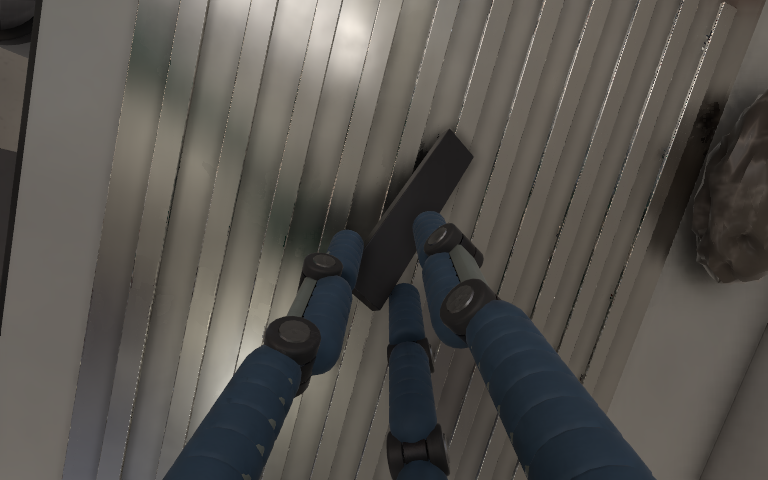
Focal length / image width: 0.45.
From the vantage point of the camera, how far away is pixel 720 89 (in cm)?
27.6

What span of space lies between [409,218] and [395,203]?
11 mm

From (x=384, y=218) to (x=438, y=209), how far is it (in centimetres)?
3.7

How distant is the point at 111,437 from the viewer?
0.228 meters

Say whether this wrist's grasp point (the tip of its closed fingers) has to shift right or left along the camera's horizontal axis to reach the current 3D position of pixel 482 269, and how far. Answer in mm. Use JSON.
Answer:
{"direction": "right", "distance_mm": 67}

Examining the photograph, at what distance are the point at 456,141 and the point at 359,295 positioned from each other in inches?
4.70

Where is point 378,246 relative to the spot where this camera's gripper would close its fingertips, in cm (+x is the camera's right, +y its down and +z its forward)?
(-0.7, -1.0, 1.6)

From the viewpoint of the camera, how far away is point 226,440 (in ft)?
0.222

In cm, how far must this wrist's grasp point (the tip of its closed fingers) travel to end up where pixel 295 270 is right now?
9.3

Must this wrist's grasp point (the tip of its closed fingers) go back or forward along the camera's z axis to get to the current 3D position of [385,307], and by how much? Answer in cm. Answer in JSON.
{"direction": "forward", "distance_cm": 8.7}

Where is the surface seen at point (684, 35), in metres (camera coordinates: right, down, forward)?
(0.214, -0.146, 0.258)

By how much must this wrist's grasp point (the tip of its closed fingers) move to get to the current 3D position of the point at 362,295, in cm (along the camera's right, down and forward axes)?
(-1.5, 1.4, 0.6)

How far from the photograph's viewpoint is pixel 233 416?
0.072m

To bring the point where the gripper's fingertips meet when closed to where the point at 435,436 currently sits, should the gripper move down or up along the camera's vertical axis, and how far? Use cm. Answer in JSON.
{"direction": "down", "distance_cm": 4.8}

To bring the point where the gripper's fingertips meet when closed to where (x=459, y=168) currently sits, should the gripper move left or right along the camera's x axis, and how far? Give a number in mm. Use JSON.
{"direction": "right", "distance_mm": 43}

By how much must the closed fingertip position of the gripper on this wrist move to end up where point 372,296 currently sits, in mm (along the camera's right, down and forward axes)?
(-10, 14, 8)

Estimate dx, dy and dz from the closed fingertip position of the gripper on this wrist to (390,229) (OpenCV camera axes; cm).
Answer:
(-0.1, -1.8, 2.2)

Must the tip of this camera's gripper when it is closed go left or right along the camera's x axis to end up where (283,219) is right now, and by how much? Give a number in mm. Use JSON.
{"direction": "left", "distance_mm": 67}

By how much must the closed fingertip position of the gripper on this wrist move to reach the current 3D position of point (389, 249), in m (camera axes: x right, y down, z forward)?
(-0.002, -0.008, 0.019)

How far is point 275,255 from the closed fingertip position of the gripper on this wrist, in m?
0.095
